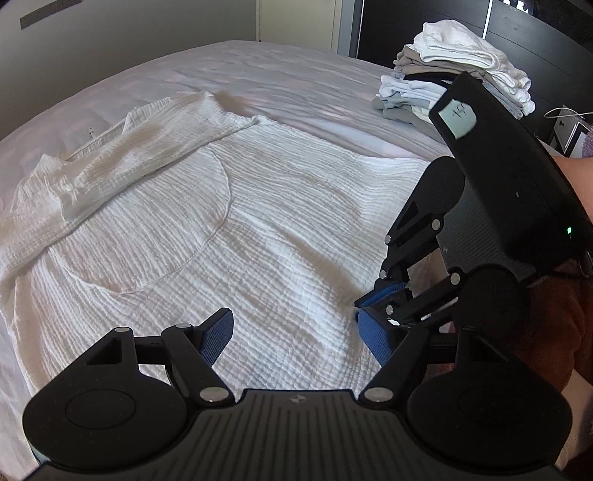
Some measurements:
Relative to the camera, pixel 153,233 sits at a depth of 264 mm.
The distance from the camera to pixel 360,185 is 332 mm.
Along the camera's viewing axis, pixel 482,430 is 39 mm out.
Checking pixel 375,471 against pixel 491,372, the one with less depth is pixel 375,471.
